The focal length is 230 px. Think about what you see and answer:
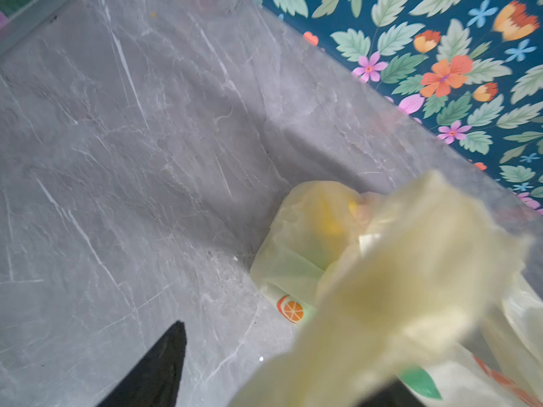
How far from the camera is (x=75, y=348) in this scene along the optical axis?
0.618 feet

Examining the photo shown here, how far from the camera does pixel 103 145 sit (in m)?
0.24

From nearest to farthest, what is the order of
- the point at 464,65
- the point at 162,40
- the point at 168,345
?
1. the point at 168,345
2. the point at 162,40
3. the point at 464,65

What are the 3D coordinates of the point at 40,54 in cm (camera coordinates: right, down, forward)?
(-25.6, -15.4, 24.4)

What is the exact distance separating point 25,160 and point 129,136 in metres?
0.09

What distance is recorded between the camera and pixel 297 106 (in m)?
0.37

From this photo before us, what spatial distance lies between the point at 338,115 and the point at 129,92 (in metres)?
0.32

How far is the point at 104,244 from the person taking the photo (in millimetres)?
218

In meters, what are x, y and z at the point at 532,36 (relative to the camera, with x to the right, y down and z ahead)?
(0.408, -0.244, 0.376)

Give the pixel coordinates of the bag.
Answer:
[409,281]

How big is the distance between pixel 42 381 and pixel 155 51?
349mm

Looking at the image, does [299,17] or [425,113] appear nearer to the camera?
[299,17]

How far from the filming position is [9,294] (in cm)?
18.1

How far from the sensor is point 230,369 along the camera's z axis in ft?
0.76

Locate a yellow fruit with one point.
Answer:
[329,218]

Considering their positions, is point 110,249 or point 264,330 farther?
point 264,330

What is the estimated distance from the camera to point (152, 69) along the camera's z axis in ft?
0.96

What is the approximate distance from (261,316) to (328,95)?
357mm

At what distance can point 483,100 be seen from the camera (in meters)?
0.47
